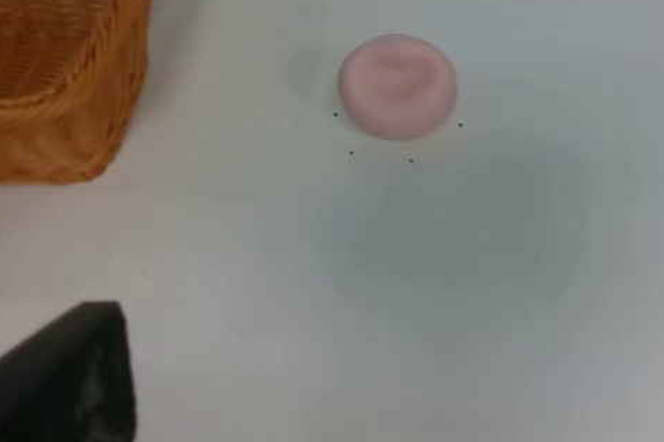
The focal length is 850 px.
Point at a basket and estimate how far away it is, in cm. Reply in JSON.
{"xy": [58, 30], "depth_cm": 55.2}
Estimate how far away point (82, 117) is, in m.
0.435
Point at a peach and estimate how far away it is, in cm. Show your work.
Position in the image: (397, 84)
Opposite edges: (339, 87), (456, 87)
Apparent size = 456 − 339 = 117 px
True size ≈ 6.8 cm
Depth = focal length × true size / apparent size = 850 × 6.8 / 117 = 49.4 cm
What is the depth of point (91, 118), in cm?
44.7
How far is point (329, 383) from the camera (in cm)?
39.9
